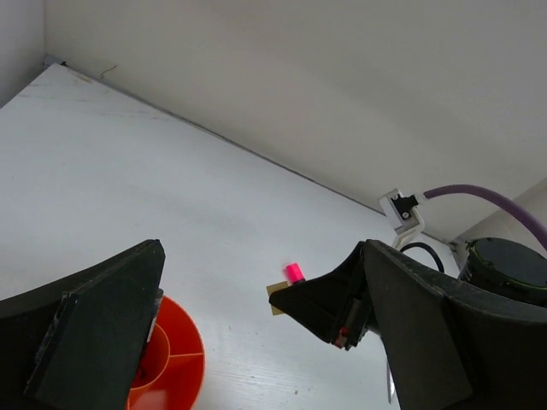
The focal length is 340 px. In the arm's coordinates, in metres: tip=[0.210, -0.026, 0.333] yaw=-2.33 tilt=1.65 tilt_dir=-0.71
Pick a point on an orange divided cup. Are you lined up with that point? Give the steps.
Orange divided cup: at (167, 380)
Spot straight below the gripper: (147, 381)
Error right in the image: about 0.030 m
Error up in the image: about 0.022 m
Image right, in the arm's axes = (cos(yaw), sin(yaw)) = (cos(-2.33), sin(-2.33)) = (-0.688, -0.725)
Image up, in the arm's axes = (-sin(yaw), cos(yaw)) = (0.725, -0.688)
Move = error right * image right + error up * image up = 0.030 * (-0.688, -0.725) + 0.022 * (0.725, -0.688) = (-0.005, -0.037) m
Goal = tip + move = (0.210, -0.026) + (-0.005, -0.037) = (0.205, -0.063) m
Length of the move = sqrt((-0.005)^2 + (-0.037)^2) = 0.037 m
Lined up (within 0.02 m)? 0.037 >= 0.02, so no
